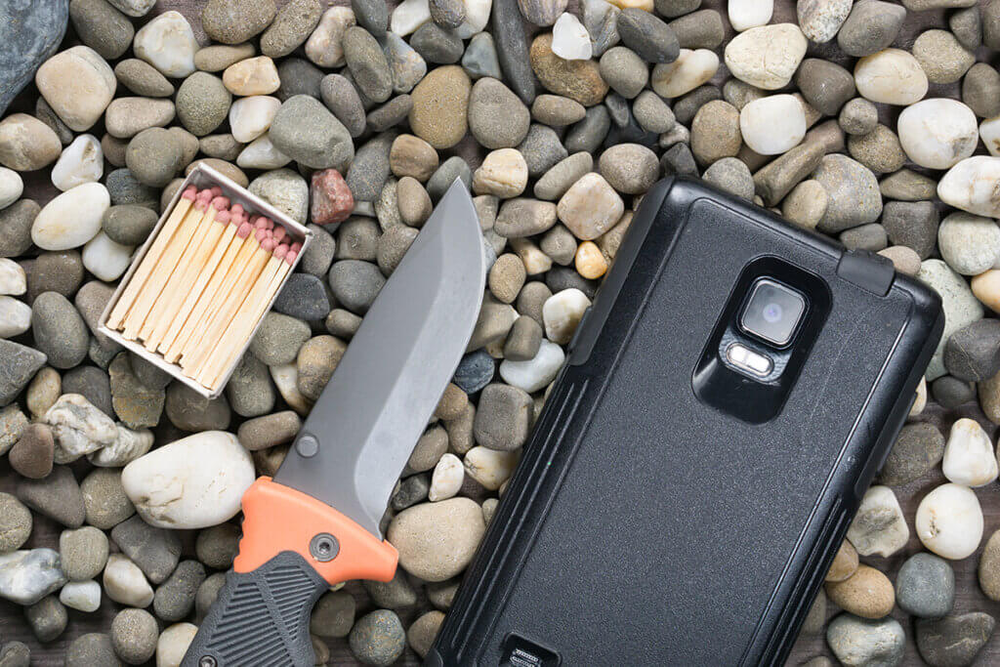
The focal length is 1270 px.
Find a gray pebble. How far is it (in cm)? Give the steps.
Location: (311, 134)
Endpoints: (278, 111), (350, 161)
Apparent span = sqrt((350 - 278)^2 + (161 - 111)^2) = 88 px
Real span ≈ 2.4 cm
Distance from the camera = focal length * real span / apparent span = 1270 * 2.4 / 88 = 34.6 cm
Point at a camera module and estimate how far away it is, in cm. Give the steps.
Location: (772, 312)
Endpoints: (767, 342), (778, 282)
Apparent span = sqrt((778 - 767)^2 + (342 - 282)^2) = 61 px
Real span ≈ 1.6 cm
Distance from the camera = focal length * real span / apparent span = 1270 * 1.6 / 61 = 33.3 cm
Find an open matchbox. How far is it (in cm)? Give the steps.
Location: (242, 342)
Endpoints: (160, 366), (250, 192)
Apparent span = sqrt((250 - 160)^2 + (366 - 192)^2) = 196 px
Real span ≈ 5.2 cm
Distance from the camera = focal length * real span / apparent span = 1270 * 5.2 / 196 = 33.7 cm
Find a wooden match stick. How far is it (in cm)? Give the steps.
Location: (185, 273)
Endpoints: (145, 345), (225, 197)
Apparent span = sqrt((225 - 145)^2 + (345 - 197)^2) = 168 px
Real span ≈ 4.5 cm
Distance from the camera = focal length * real span / apparent span = 1270 * 4.5 / 168 = 34.0 cm
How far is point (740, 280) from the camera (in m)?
0.34
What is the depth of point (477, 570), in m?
0.35
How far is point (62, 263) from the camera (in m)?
0.35
